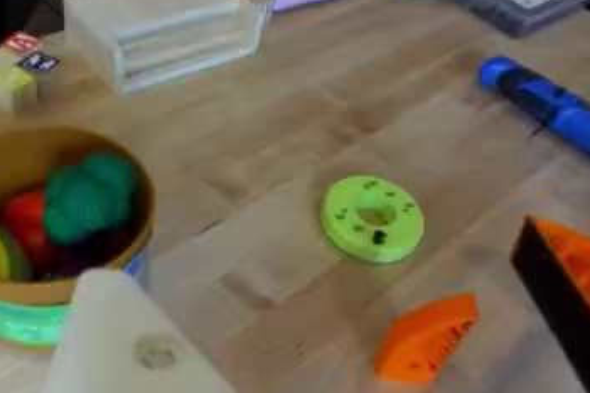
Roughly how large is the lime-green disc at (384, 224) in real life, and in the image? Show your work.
True size ≈ 8.8 cm
Opposite edges: (325, 195), (419, 242)
Size in the image = √((419 − 325)² + (242 − 195)²) = 105 px
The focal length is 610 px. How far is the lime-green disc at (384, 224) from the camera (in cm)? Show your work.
Distance = focal length × true size ÷ size in the image = 610 × 8.8 ÷ 105 = 51.1 cm
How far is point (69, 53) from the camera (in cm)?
65.5
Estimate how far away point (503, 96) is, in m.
0.718
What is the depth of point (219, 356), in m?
0.438
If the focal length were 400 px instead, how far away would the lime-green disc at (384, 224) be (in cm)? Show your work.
Distance = focal length × true size ÷ size in the image = 400 × 8.8 ÷ 105 = 33.5 cm
